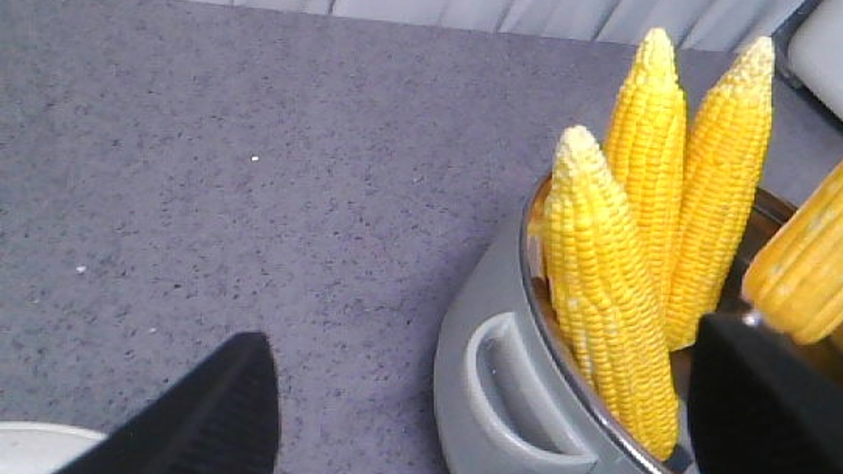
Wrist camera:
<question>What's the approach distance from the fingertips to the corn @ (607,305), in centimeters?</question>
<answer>18.1 cm.</answer>
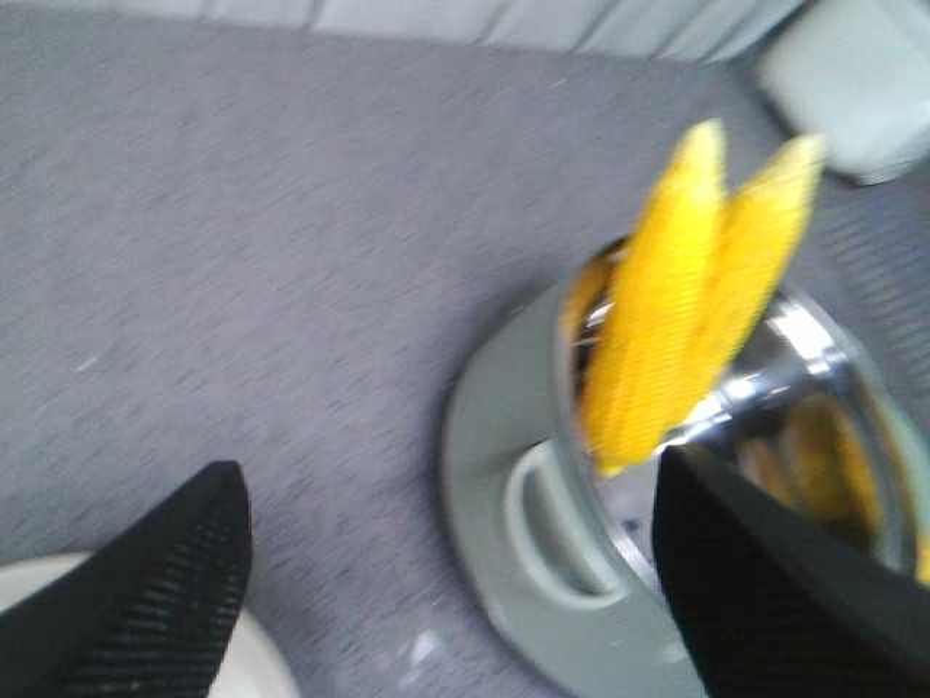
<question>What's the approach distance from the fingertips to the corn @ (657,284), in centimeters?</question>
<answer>24.2 cm.</answer>
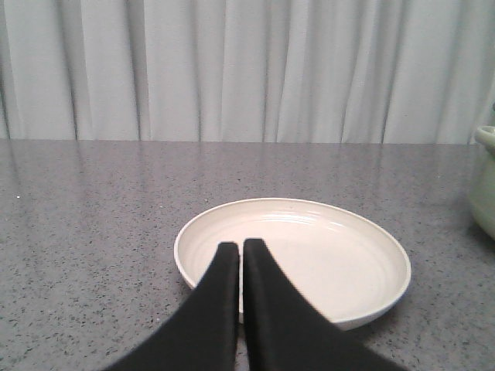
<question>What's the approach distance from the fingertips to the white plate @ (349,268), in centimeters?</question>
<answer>18.0 cm.</answer>
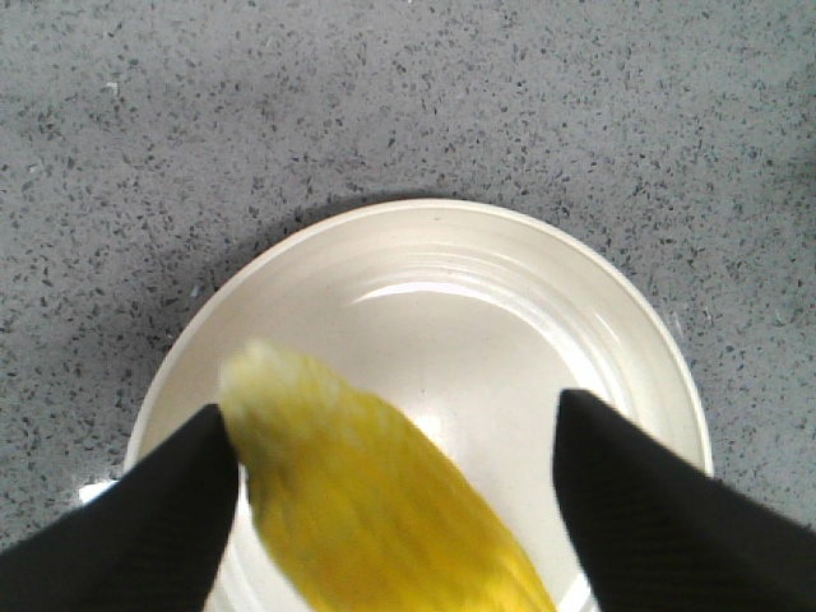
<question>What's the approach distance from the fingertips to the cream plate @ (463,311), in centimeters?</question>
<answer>10.8 cm.</answer>
